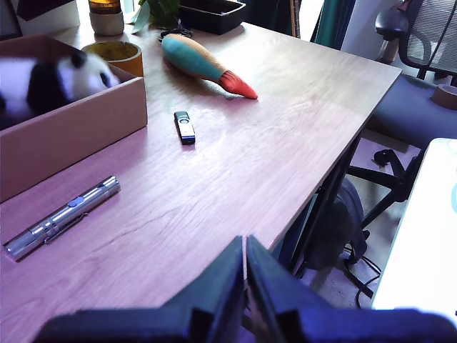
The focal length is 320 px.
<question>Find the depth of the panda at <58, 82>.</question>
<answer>0.365 m.</answer>
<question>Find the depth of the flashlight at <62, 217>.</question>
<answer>0.288 m.</answer>
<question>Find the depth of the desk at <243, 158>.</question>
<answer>0.400 m.</answer>
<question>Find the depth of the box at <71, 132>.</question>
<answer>0.337 m.</answer>
